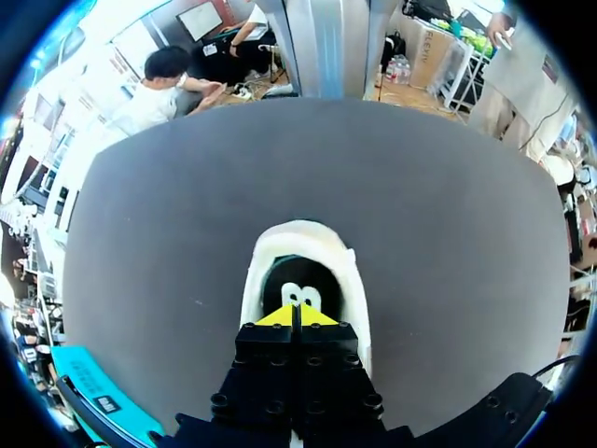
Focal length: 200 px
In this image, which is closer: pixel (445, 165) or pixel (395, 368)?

pixel (395, 368)

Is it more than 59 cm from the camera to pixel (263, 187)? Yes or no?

no

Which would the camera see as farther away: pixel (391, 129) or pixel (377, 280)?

pixel (391, 129)

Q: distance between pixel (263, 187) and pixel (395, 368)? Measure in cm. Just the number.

27.8

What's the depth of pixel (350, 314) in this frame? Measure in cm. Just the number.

11.7

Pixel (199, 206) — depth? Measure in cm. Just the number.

25.7

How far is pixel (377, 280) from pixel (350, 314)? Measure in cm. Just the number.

9.6

